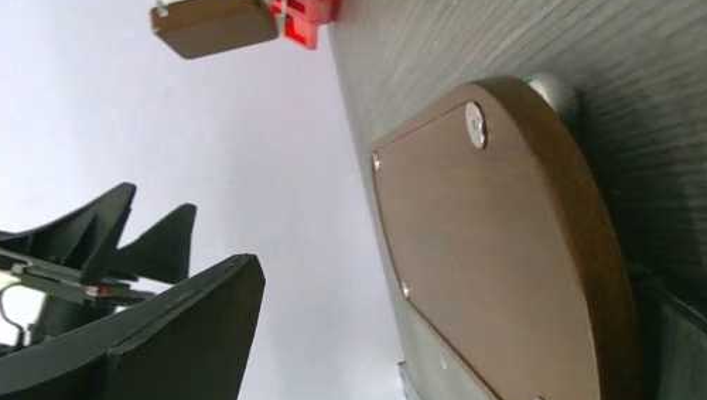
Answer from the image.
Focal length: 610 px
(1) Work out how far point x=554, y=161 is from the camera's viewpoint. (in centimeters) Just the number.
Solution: 10.9
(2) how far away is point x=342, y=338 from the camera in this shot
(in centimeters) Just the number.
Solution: 87.3
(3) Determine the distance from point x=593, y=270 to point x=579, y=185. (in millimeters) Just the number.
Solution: 16
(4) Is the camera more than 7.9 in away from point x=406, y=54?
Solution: Yes.
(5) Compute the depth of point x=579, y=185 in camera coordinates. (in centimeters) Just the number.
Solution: 10.7
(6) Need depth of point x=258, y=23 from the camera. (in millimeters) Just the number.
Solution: 468
